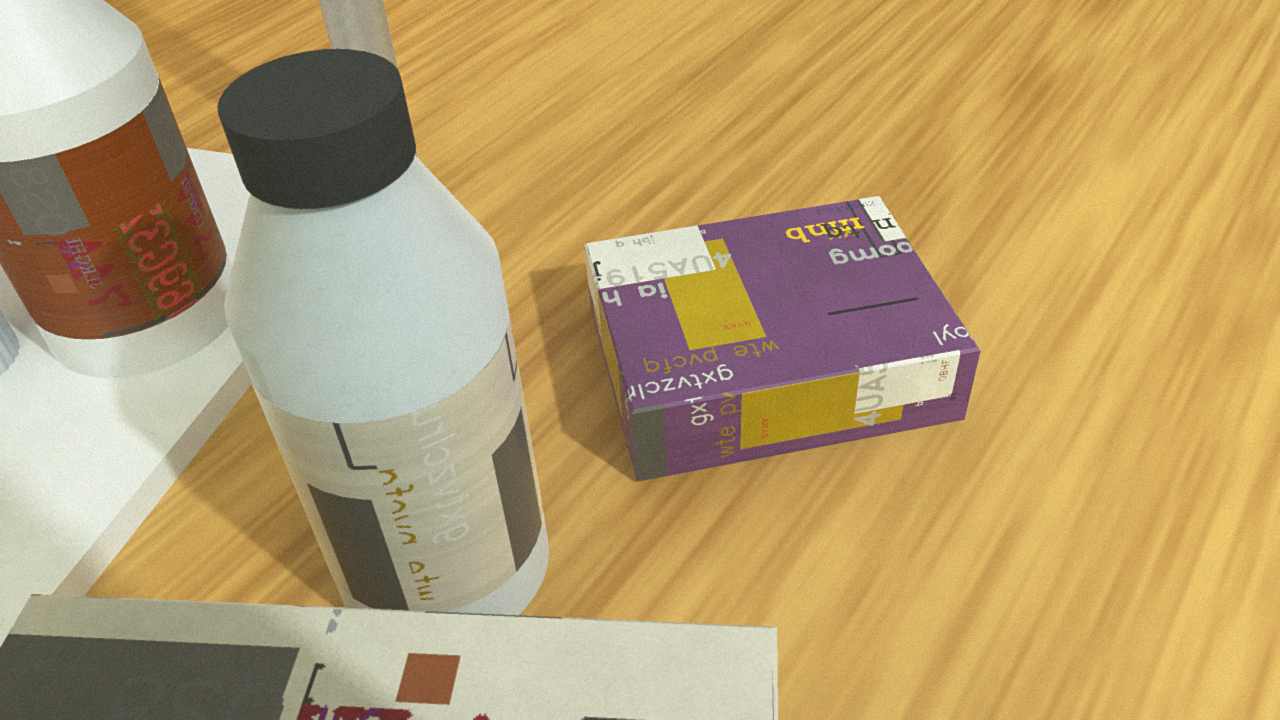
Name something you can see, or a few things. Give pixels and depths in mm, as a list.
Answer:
- box (774, 336): 279 mm

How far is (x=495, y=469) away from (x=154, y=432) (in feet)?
0.406

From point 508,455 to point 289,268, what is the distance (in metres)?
0.063

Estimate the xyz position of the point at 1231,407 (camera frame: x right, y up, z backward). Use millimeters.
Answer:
(160, -13, -289)

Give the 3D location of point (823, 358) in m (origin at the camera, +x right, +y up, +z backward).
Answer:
(0.047, 0.000, -0.272)

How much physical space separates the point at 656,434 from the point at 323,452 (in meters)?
0.093

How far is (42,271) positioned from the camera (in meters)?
0.279

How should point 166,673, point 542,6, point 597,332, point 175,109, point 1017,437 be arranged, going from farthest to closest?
point 542,6 > point 175,109 > point 597,332 > point 1017,437 > point 166,673

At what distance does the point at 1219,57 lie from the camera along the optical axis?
42.7 cm

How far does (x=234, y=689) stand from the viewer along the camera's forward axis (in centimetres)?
16.2

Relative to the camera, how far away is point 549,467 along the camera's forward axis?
11.23 inches

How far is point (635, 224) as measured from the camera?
363 millimetres

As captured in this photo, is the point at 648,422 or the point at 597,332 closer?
the point at 648,422

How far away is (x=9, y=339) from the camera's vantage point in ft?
1.021

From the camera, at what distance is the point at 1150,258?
337 mm

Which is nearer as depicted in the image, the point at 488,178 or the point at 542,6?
the point at 488,178

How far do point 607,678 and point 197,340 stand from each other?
202mm

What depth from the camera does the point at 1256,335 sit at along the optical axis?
12.18 inches
